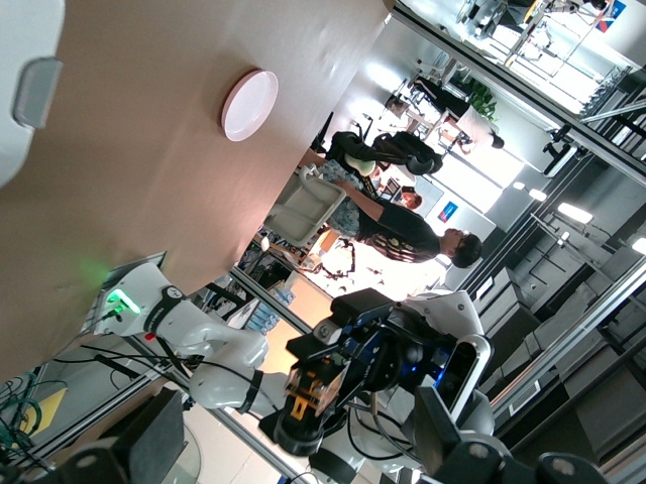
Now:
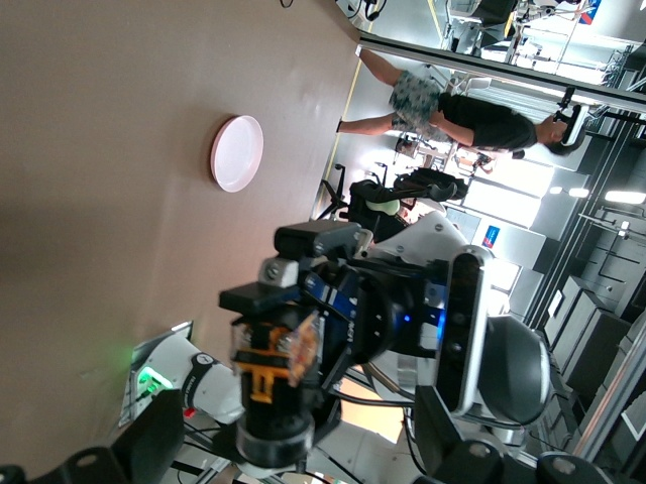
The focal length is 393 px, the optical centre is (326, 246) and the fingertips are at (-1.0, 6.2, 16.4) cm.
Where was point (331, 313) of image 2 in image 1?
[356, 360]
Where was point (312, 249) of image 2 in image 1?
[354, 321]
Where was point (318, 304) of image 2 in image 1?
[348, 356]
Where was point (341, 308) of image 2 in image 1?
[364, 358]
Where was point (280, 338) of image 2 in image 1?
[317, 386]
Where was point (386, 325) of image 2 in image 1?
[395, 371]
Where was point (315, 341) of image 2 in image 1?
[338, 385]
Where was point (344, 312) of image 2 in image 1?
[366, 360]
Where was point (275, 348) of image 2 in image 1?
[313, 390]
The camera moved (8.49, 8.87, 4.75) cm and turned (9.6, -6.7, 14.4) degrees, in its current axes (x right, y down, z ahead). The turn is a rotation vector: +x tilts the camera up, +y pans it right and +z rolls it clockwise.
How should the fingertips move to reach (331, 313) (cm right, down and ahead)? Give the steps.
Match in image 1: (356, 360)
Lens distortion: small
Without the rotation = (356, 360) rotated by (-9.6, 6.7, -14.4) degrees = (445, 420)
Disparity in x = 445 - 331 = 114 px
Pixels from centre = 445 - 326 = 119 px
Depth = (focal length × move right - pixels from centre × move ahead) / disparity = (393 × 8.49 - 119 × 4.75) / 114 = (3336.57 - 565.25) / 114 = 2771.32 / 114 = 24.3 cm
Right of the camera = (x - centre x) × depth / focal length = (331 - 326) × 24.3 / 393 = 0.3 cm
Down from the camera = (y - centre y) × depth / focal length = (313 - 246) × 24.3 / 393 = 4.1 cm
From the fingertips = (right, down, depth) - fingertips = (0.3, 4.1, 24.3) - (-1.0, 6.2, 16.4) = (1.3, -2.1, 7.9) cm
Is that point where the fingertips would close? no
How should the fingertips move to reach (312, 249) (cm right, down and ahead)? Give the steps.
Match in image 1: (354, 321)
Lens distortion: small
Without the rotation = (354, 321) rotated by (-9.6, 6.7, -14.4) degrees = (431, 377)
Disparity in y = 377 - 249 = 128 px
Pixels from centre = 377 - 246 = 131 px
Depth = (focal length × move down - pixels from centre × move ahead) / disparity = (393 × 8.87 - 131 × 4.75) / 128 = (3485.91 - 622.25) / 128 = 2863.66 / 128 = 22.4 cm
Right of the camera = (x - centre x) × depth / focal length = (312 - 326) × 22.4 / 393 = -0.8 cm
Down from the camera = (y - centre y) × depth / focal length = (249 - 246) × 22.4 / 393 = 0.2 cm
From the fingertips = (right, down, depth) - fingertips = (-0.8, 0.2, 22.4) - (-1.0, 6.2, 16.4) = (0.2, -6.0, 6.0) cm
Is that point where the fingertips would close? no
